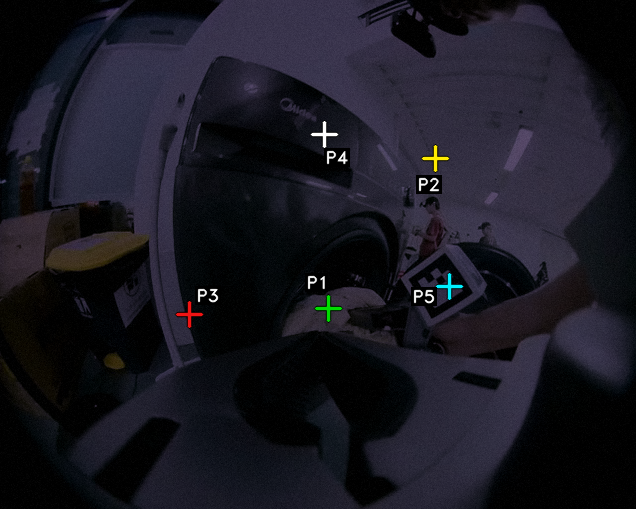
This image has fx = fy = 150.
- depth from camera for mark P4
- 15.3cm
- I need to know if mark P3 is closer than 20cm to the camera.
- Yes
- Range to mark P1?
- 23.2cm
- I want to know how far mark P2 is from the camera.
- 270.8cm
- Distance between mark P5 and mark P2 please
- 444.4cm
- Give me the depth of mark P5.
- 12.5cm
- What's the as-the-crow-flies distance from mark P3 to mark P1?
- 18.6cm
